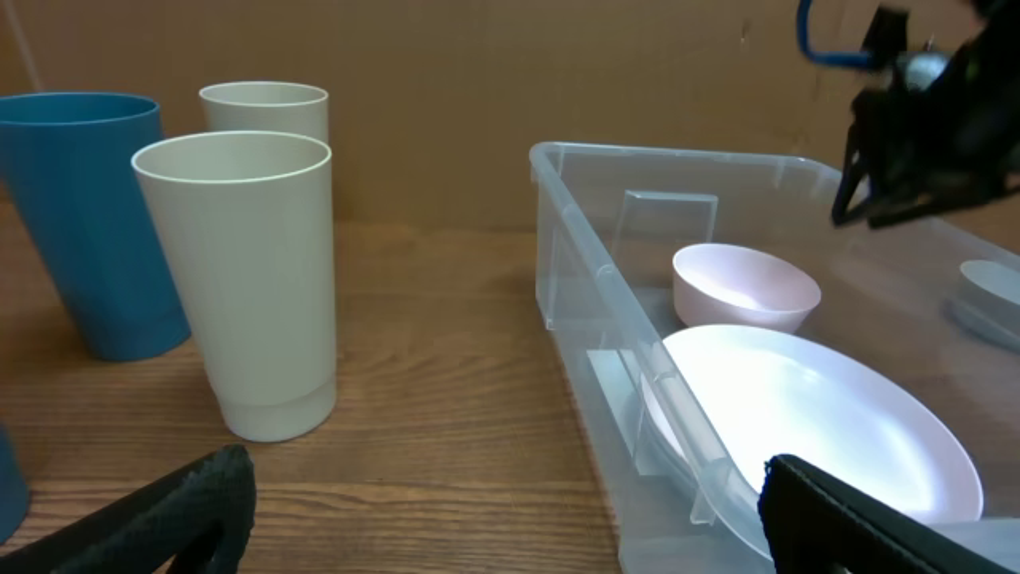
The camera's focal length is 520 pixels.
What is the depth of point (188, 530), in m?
0.08
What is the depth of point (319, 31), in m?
0.50
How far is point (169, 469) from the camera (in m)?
0.29
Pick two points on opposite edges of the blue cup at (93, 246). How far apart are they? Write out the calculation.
Physical size ≈ 17.7 cm
Endpoints: (73, 93), (109, 360)
Apparent size = √((109 − 73)² + (360 − 93)²) = 269 px
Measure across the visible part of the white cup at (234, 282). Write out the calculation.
Physical size ≈ 17.7 cm
Endpoints: (231, 132), (239, 436)
Apparent size = √((239 − 231)² + (436 − 132)²) = 304 px
